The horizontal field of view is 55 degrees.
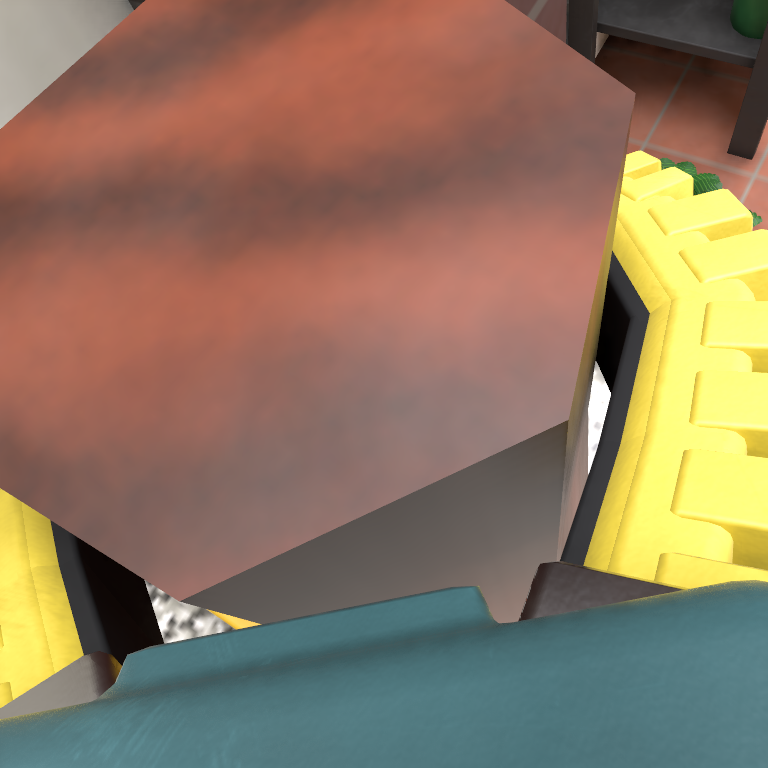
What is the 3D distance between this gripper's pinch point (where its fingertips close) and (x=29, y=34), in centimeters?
45.2

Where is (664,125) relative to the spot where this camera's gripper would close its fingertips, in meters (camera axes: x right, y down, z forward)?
(0.535, -0.470, 1.250)

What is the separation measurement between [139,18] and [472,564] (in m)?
0.082

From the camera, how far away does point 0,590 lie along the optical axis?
3.19 inches

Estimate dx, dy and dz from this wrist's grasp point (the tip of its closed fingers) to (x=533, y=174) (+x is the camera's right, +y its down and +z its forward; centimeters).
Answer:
(2.1, -0.3, -6.8)

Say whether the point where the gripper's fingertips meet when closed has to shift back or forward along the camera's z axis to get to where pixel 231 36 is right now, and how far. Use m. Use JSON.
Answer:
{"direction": "back", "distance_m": 0.049}

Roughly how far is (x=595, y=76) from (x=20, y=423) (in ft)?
0.221

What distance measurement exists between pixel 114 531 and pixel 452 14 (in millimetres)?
66

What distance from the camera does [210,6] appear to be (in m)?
0.093

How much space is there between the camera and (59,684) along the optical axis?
67 millimetres

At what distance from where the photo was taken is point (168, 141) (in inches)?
3.33

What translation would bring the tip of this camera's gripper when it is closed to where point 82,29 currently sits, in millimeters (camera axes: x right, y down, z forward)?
(-200, -225, 364)

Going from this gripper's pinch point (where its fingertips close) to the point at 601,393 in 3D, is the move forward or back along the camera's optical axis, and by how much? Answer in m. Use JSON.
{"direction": "forward", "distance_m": 0.241}

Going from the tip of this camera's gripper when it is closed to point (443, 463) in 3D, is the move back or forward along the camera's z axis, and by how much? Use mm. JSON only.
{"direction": "back", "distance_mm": 78}

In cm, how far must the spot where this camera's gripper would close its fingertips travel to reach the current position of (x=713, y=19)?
134.0

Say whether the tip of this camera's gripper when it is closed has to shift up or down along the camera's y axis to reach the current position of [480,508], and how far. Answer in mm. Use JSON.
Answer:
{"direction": "down", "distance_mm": 29}

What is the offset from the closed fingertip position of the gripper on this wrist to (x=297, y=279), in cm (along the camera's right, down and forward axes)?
(-0.3, 0.7, -6.7)

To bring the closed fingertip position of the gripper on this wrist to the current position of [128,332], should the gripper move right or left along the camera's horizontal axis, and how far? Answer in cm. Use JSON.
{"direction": "left", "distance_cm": 2.0}

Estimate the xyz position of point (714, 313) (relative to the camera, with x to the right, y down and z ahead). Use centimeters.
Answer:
(3.8, -0.8, 8.4)

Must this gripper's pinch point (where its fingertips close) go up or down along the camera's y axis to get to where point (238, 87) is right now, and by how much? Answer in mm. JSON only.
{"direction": "up", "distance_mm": 17}
